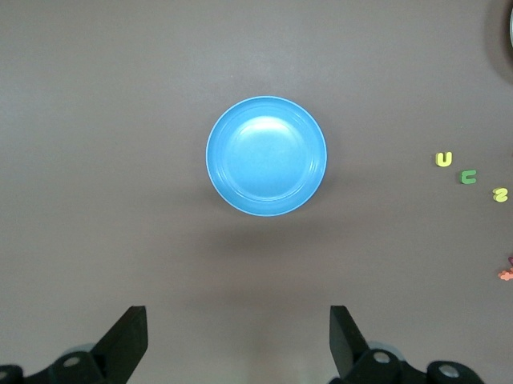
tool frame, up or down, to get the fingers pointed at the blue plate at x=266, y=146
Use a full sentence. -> To aim directly at the blue plate at x=266, y=146, the end effector must shift, in its own frame, up.
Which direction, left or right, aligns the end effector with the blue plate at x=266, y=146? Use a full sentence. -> Relative to the gripper, the blue plate at x=266, y=146 is on the right.
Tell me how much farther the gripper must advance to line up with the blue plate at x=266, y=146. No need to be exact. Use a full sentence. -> Measured along the approach axis, the fingertips are short of the blue plate at x=266, y=146 by 37 cm.
